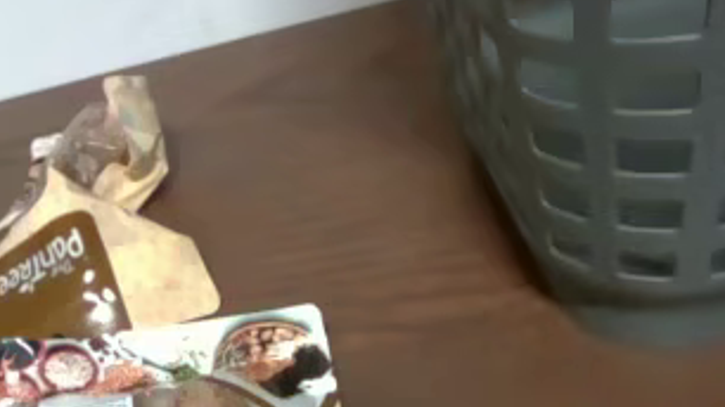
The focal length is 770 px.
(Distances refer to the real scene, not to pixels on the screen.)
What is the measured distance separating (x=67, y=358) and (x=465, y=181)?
224mm

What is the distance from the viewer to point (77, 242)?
1.148 ft

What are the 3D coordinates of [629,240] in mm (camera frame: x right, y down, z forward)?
(84, 12, 258)

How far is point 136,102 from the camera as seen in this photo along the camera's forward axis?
442 mm

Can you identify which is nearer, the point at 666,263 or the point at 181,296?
the point at 666,263

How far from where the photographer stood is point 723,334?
30.0 centimetres

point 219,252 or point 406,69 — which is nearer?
point 219,252

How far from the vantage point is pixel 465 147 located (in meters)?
0.437

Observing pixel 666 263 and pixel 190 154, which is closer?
pixel 666 263

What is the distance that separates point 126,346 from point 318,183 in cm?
17.3

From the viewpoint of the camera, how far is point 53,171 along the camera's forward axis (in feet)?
1.265

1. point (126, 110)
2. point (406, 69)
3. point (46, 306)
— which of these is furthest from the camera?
point (406, 69)

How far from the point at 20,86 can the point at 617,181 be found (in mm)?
529

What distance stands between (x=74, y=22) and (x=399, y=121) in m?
0.292

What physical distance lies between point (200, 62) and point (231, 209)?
211mm

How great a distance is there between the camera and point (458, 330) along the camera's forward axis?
1.079ft

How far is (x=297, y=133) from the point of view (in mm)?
484

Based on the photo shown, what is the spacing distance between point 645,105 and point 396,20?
380mm

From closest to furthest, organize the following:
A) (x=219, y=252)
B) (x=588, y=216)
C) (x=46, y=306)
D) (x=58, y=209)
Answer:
(x=588, y=216) → (x=46, y=306) → (x=58, y=209) → (x=219, y=252)

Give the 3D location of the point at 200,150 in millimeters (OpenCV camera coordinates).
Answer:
(-105, -34, 490)

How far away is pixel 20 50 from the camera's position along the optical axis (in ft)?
1.970

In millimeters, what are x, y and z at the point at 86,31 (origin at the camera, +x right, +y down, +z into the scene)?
(-221, -137, 600)

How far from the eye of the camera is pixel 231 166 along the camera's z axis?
0.468 m
